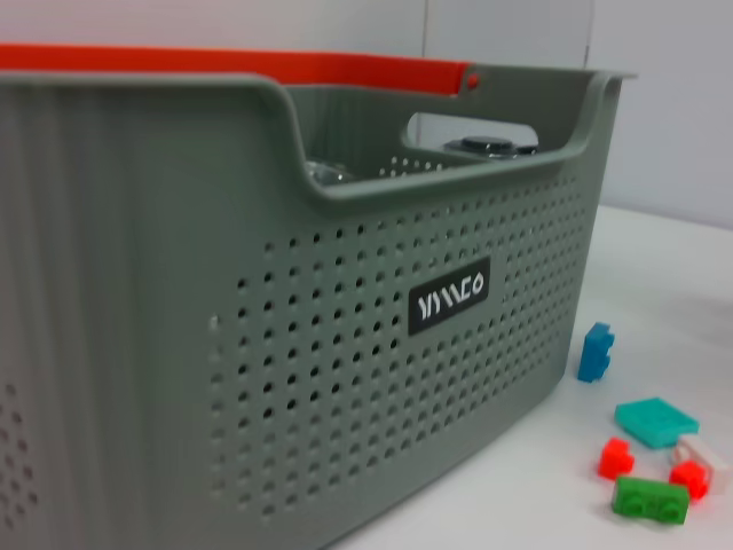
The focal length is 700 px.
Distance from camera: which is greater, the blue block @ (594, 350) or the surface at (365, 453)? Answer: blue block @ (594, 350)
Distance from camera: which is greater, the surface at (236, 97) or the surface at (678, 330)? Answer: surface at (678, 330)
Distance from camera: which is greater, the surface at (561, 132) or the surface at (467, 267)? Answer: surface at (561, 132)
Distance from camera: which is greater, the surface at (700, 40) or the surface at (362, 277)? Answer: surface at (700, 40)
